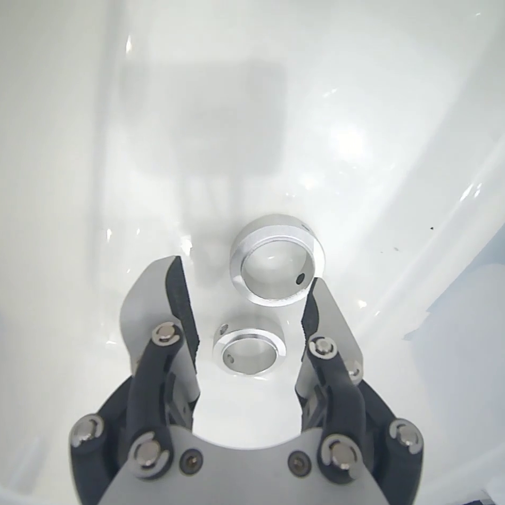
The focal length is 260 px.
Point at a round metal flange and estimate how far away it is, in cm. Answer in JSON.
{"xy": [276, 254], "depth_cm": 14.1}
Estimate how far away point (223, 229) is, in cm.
13.3
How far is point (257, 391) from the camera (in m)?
0.21
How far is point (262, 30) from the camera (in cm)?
8.9
